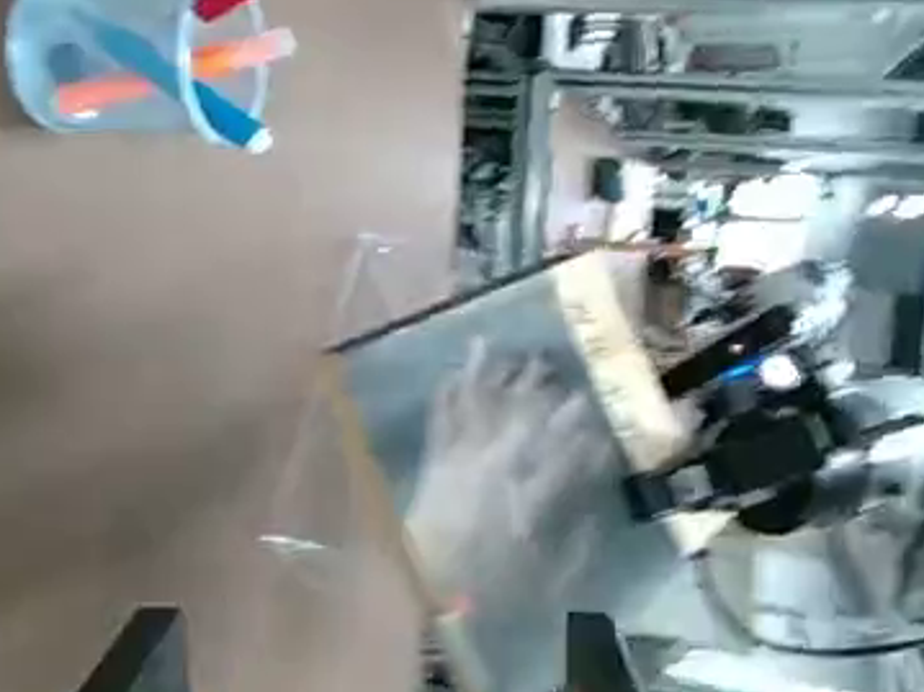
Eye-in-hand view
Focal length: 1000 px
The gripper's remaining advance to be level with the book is 38.7 centimeters.
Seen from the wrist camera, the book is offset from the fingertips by 3.8 centimeters to the right.
